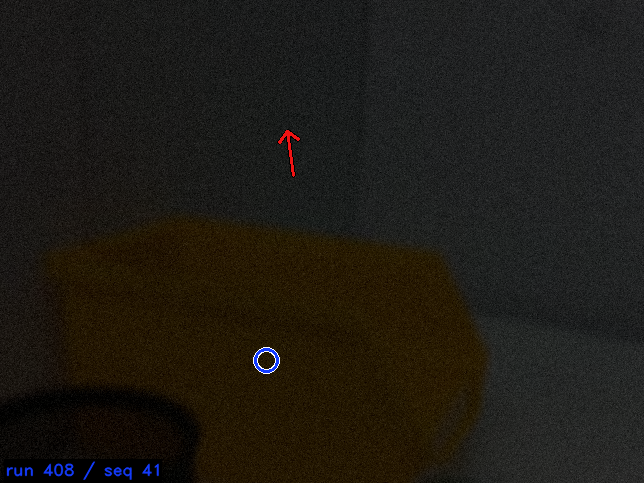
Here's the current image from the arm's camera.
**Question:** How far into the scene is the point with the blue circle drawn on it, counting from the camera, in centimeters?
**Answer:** approximately 43.5 centimetres

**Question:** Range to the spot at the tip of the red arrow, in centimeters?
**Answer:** approximately 72.6 centimetres

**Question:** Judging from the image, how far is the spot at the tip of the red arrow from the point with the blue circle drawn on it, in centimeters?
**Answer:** approximately 32.6 centimetres

